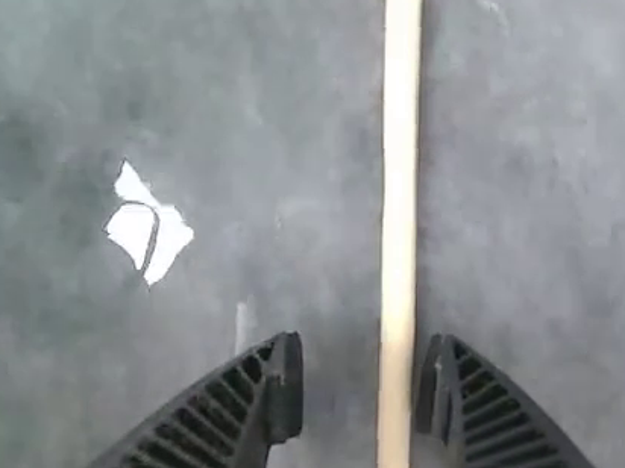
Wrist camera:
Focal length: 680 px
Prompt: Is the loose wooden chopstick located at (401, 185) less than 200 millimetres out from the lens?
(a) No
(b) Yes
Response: b

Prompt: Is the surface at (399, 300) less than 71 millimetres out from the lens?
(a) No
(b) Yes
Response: a

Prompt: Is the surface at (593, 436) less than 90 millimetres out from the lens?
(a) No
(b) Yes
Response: a

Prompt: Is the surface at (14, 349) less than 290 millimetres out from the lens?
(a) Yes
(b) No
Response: a

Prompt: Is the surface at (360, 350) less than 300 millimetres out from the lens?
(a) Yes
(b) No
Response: a

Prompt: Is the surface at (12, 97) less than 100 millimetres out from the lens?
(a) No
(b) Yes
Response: a

